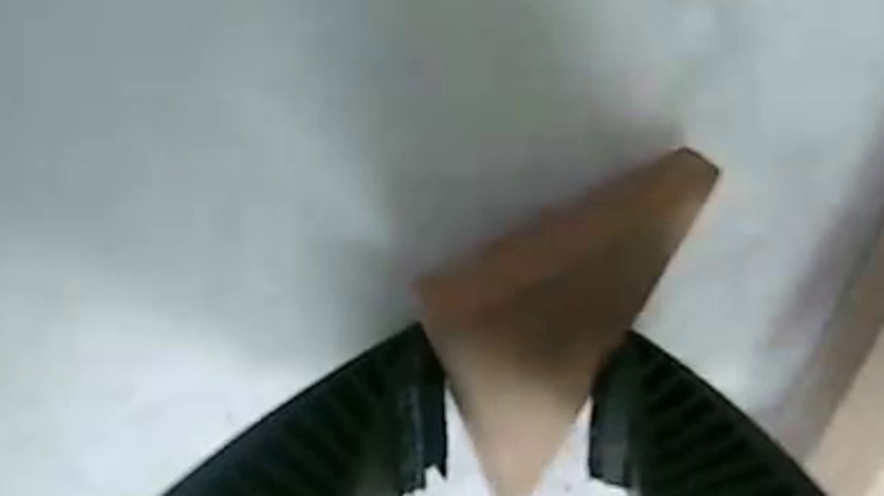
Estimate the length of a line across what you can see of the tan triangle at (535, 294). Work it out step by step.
Actual size ~ 2.0 cm
Opposite edges: (472, 257), (617, 343)
Apparent size = sqrt((617 - 472)**2 + (343 - 257)**2) = 169 px
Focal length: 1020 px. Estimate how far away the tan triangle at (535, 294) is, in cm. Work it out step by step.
Distance = focal length * actual size / apparent size = 1020 * 2.0 / 169 = 12.1 cm
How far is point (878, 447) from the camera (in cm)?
13.5
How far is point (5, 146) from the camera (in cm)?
10.5
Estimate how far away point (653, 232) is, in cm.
11.5
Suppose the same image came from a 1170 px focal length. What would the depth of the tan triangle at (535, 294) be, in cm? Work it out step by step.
Distance = focal length * actual size / apparent size = 1170 * 2.0 / 169 = 13.8 cm
